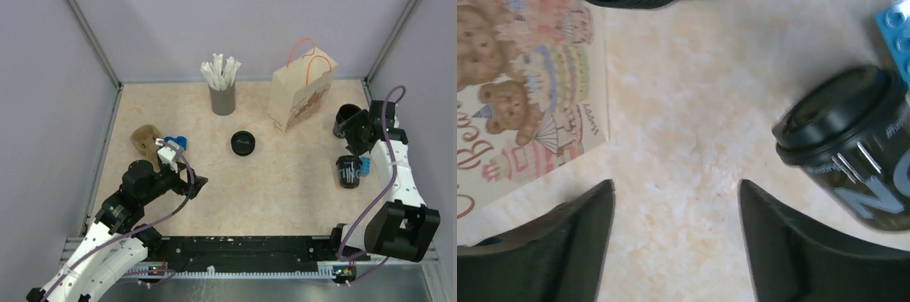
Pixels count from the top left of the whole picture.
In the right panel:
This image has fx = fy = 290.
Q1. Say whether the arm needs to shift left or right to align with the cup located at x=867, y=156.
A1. My answer: right.

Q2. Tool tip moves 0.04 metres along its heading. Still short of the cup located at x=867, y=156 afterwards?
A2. no

